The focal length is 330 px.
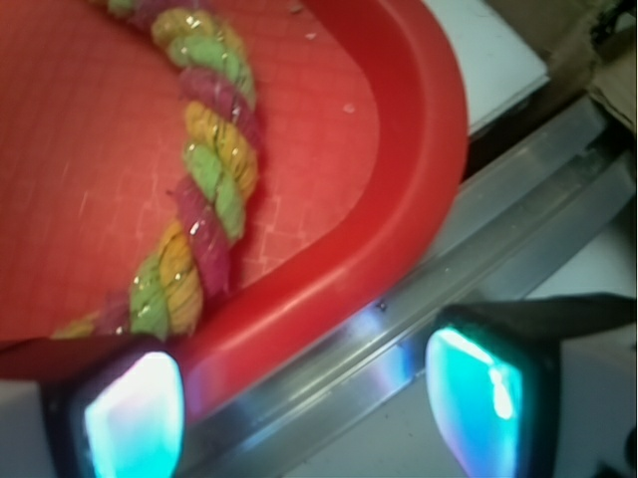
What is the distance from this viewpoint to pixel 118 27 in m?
0.12

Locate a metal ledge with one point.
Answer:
[479,290]
